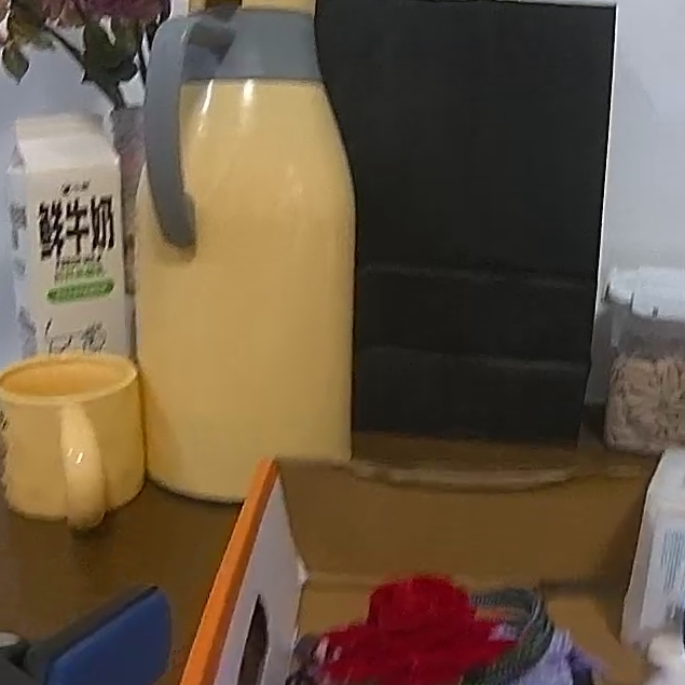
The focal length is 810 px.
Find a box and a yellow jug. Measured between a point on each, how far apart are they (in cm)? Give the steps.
Box: at (317, 535), depth ≈ 38.7 cm
Yellow jug: at (246, 208), depth ≈ 43.2 cm
Offset across the image ≈ 17.8 cm
Depth offset = 43.2 − 38.7 = 4.5 cm
Straight-line distance = √(offset across the image² + depth offset²) = √(17.8² + 4.5²) = 18.4 cm
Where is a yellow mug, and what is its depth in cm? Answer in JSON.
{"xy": [66, 418], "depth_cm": 40.6}
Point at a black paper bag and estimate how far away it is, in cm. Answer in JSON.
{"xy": [474, 106], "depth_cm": 54.3}
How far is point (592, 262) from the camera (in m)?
0.56
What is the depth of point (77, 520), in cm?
40.1
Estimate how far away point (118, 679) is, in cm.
11.3
